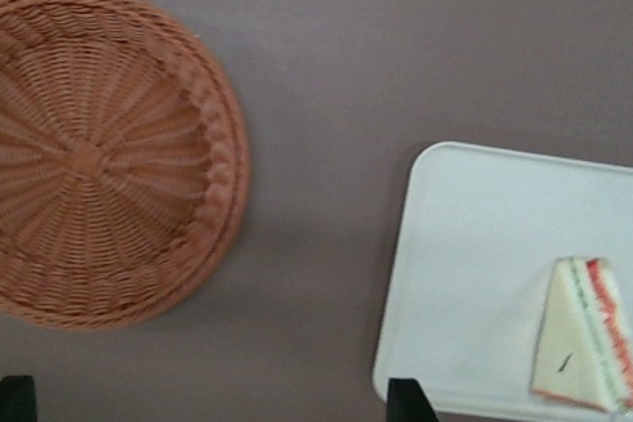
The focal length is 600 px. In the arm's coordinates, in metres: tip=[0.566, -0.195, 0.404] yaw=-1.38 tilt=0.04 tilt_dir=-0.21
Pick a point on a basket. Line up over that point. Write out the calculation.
Basket: pixel (77, 154)
Spot straight below the gripper: (238, 202)
Error right in the image ≈ -0.145 m
Error up in the image ≈ 0.040 m
Image right, in the arm's axes = (cos(yaw), sin(yaw)) = (cos(-1.38), sin(-1.38)) = (0.190, -0.982)
Image up, in the arm's axes = (-sin(yaw), cos(yaw)) = (0.982, 0.190)
Move = error right × image right + error up × image up = -0.145 × (0.190, -0.982) + 0.040 × (0.982, 0.190) = (0.012, 0.150) m
Goal = tip + move = (0.566, -0.195) + (0.012, 0.150) = (0.578, -0.045) m
Length of the move = √(0.012² + 0.150²) = 0.150 m
Lined up already (within 0.02 m)? 0.150 ≥ 0.02, so no
